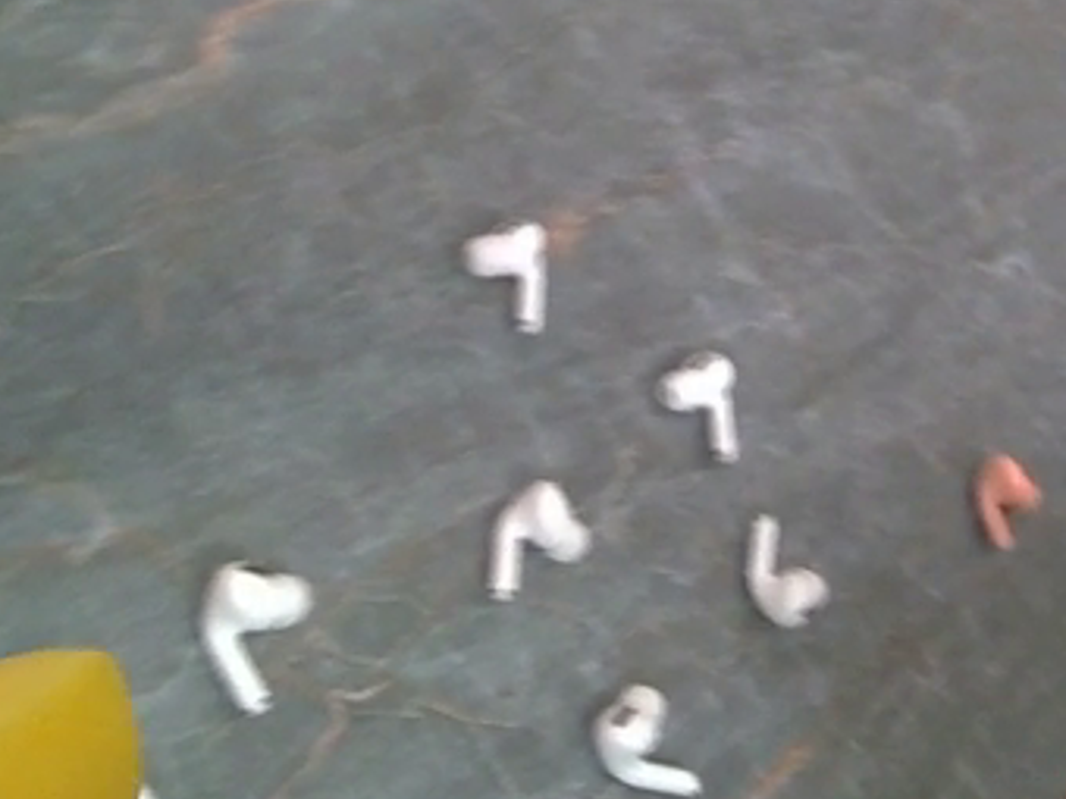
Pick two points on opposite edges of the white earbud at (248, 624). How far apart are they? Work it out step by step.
True size ≈ 2.7 cm
Endpoints: (222, 686), (271, 570)
Size in the image = √((271 - 222)² + (686 - 570)²) = 126 px
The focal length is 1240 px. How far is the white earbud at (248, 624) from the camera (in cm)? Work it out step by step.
Depth = focal length · true size / size in the image = 1240 · 2.7 / 126 = 26.6 cm
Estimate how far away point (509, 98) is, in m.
0.396
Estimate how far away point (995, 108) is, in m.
0.546
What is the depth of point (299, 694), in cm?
28.5
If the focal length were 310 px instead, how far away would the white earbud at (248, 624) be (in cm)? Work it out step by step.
Depth = focal length · true size / size in the image = 310 · 2.7 / 126 = 6.6 cm
